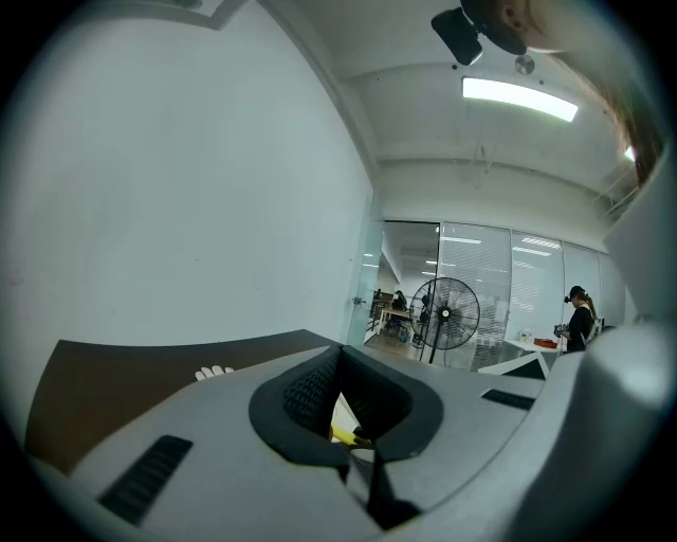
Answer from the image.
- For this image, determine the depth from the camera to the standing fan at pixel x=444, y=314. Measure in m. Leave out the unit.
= 1.80
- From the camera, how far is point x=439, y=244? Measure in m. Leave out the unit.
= 2.44
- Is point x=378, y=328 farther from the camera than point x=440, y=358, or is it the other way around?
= point x=378, y=328
